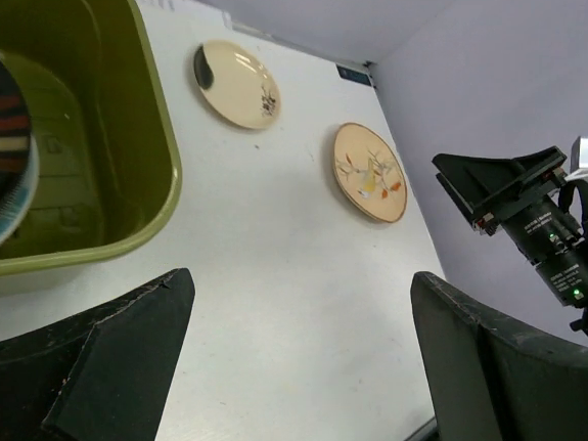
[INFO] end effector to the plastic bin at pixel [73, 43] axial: 0.295 m
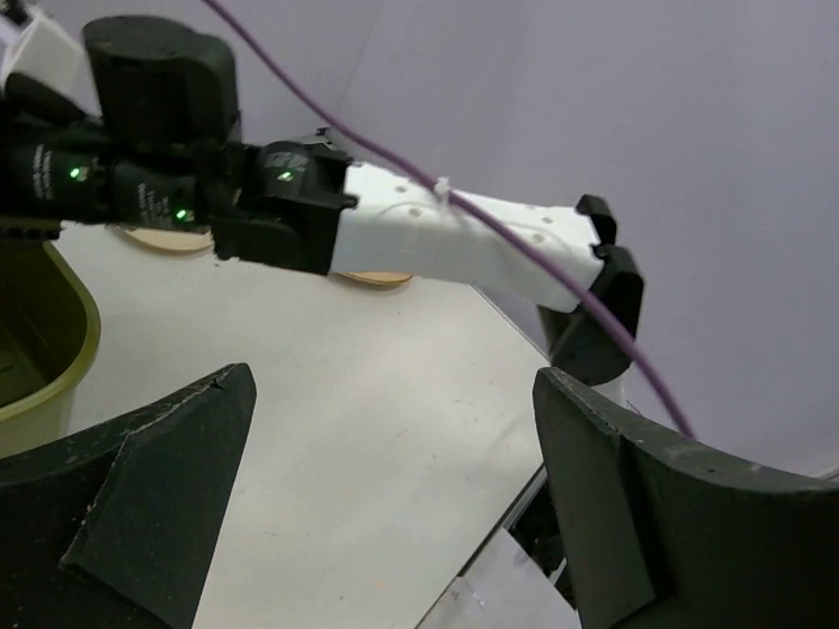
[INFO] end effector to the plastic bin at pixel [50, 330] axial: 0.180 m
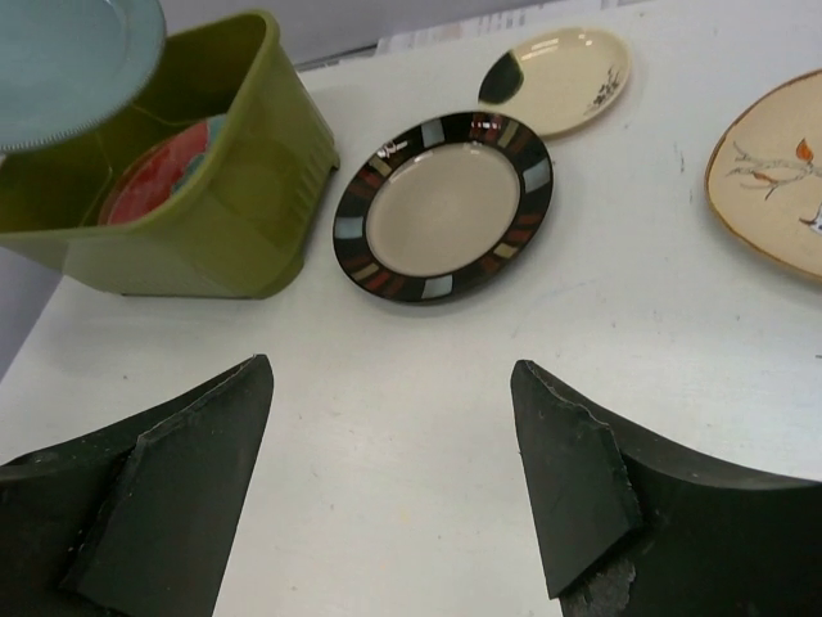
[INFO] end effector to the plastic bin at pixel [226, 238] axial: 0.260 m
